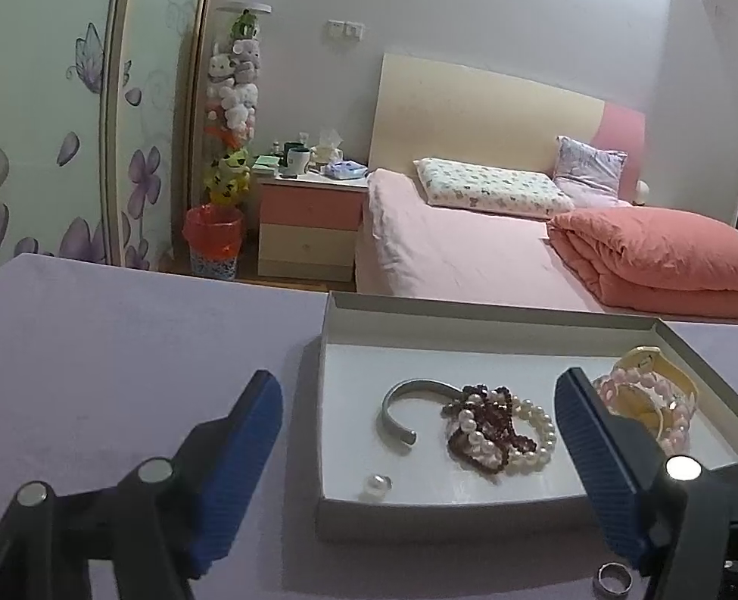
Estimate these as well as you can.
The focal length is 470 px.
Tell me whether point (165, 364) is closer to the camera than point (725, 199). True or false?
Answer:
true
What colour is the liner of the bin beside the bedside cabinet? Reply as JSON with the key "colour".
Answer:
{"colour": "red"}
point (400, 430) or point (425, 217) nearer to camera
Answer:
point (400, 430)
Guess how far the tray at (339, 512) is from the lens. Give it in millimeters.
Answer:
197 mm
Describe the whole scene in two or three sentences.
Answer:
A gripper with two dark fingers is held over a pale purple surface, where a shallow open box holds bracelets, beads and other jewellery. Behind it is a bedroom with a bed, a folded quilt and a bedside cabinet with items on top. A clear column of soft toys and a bin stand to the left of the cabinet.
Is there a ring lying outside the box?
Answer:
Yes, there is.
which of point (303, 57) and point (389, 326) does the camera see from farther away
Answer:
point (303, 57)
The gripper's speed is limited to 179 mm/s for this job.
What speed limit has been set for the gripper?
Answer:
The gripper's speed limit is 179 mm/s.
